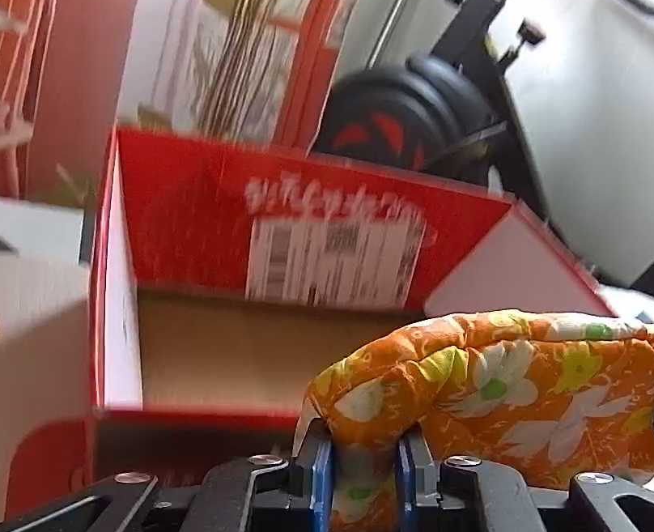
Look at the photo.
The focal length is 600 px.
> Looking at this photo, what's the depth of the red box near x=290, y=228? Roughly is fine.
The depth is 17 in.
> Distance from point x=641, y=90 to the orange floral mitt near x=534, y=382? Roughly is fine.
Roughly 48 in in a straight line.
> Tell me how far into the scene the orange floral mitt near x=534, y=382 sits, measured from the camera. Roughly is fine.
Somewhere near 6 in.
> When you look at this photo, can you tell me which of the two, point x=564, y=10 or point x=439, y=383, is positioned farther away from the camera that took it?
Point x=564, y=10, by depth.
